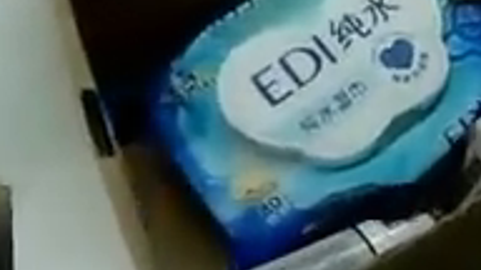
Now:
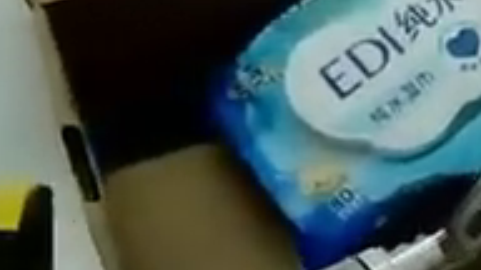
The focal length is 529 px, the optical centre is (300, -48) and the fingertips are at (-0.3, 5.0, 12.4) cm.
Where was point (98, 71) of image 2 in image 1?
[106, 46]
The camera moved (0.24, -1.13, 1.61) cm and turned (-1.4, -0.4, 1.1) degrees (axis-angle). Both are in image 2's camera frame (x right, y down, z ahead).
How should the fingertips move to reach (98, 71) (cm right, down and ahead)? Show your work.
Same point in image 1: (106, 46)
Lens distortion: large, but it mostly cancels out here
Corrected for the turn = (106, 46) rotated by (1.4, 0.4, -1.1) degrees = (113, 36)
Parallax in y = 36 − 71 = -35 px
Pixels from centre = 36 − (-48) = 84 px
Depth = (focal length × move down − pixels from centre × move ahead) / parallax = (529 × (-1.13) − 84 × 1.61) / (-35) = (-597.77 − 135.24) / (-35) = -733.01 / (-35) = 20.9 cm
Right of the camera ≈ -8.6 cm
Down from the camera ≈ 5.0 cm
From the fingertips = (right, down, depth) − fingertips = (-8.6, 5.0, 20.9) − (-0.3, 5.0, 12.4) = (-8.3, 0.0, 8.5) cm
Would closing now pinch that exact spot? no
